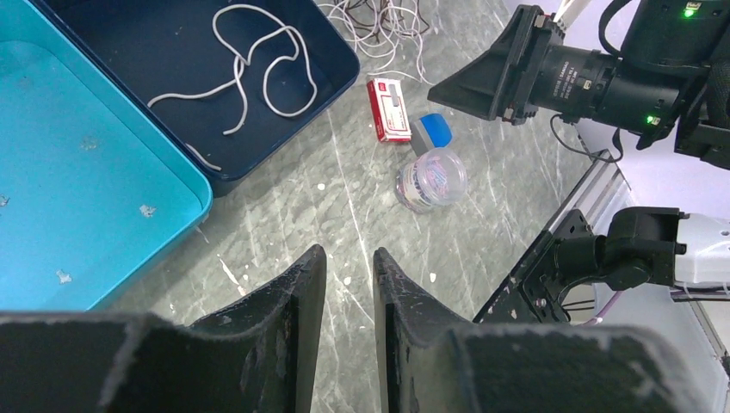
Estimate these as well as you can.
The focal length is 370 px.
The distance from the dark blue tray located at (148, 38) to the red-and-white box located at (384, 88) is 23.1 cm.
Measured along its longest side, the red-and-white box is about 7.4 cm.
